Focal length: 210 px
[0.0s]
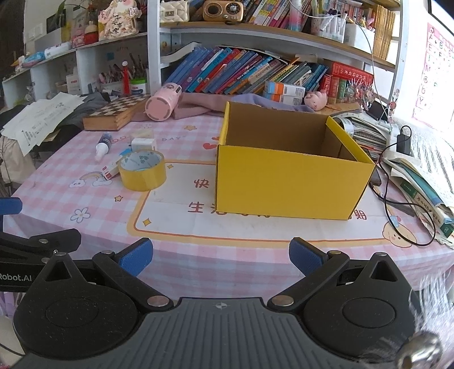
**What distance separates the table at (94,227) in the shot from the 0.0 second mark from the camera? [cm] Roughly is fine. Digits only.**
29

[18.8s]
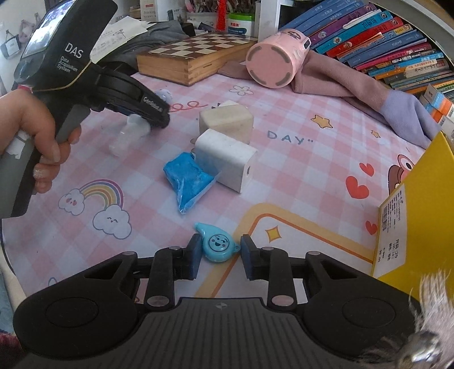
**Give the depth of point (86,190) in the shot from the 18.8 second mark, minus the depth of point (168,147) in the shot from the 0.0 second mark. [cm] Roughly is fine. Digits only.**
-30

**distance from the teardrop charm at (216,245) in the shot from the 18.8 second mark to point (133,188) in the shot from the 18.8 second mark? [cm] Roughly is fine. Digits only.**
10

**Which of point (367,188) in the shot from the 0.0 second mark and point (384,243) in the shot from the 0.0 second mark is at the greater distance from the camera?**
point (367,188) in the shot from the 0.0 second mark

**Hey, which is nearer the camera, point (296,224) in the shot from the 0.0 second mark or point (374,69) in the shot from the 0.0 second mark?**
point (296,224) in the shot from the 0.0 second mark

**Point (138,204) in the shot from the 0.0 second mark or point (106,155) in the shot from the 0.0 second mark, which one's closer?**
point (138,204) in the shot from the 0.0 second mark

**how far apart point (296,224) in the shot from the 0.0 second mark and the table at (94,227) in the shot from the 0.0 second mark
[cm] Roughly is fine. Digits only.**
32

